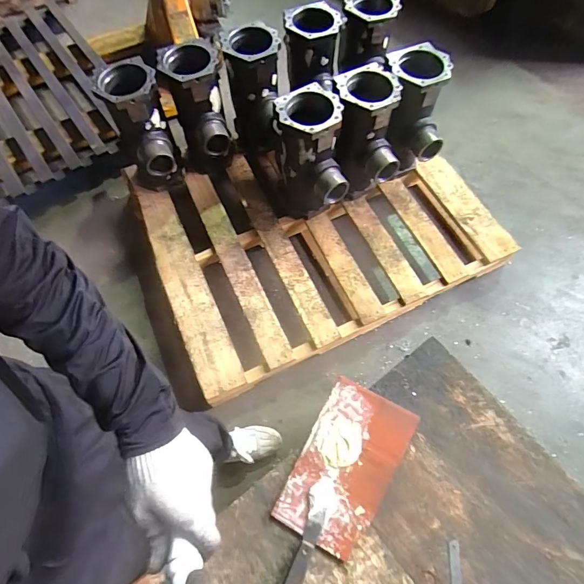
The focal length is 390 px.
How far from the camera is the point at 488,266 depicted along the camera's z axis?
1374 mm

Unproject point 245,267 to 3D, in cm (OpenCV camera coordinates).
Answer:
(-16.5, -8.7, 138.3)

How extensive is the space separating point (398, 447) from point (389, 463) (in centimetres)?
3.6

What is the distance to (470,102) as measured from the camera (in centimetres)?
170.5

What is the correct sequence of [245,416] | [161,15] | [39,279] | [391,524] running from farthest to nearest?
[161,15] > [245,416] > [391,524] > [39,279]

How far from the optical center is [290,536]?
0.710m

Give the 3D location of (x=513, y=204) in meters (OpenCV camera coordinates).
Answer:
(0.878, -0.347, 1.545)

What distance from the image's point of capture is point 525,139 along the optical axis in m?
1.630

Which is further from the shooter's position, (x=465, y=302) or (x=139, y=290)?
(x=139, y=290)

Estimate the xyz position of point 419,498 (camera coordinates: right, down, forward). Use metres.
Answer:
(0.241, 0.392, 0.740)

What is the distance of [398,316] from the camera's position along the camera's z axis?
1402mm

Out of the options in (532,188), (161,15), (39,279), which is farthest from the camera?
(161,15)

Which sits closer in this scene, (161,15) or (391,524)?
(391,524)

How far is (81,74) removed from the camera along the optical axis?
1.889 meters

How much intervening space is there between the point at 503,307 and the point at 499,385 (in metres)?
0.278

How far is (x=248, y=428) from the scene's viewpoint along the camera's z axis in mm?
1248

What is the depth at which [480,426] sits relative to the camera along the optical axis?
31.17 inches

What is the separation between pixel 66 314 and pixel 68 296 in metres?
0.017

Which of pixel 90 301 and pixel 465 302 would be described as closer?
pixel 90 301

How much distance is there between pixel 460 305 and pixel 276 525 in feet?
3.373

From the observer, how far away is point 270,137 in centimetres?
149.8

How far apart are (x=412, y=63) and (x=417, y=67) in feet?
0.062

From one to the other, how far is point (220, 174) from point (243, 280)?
513mm
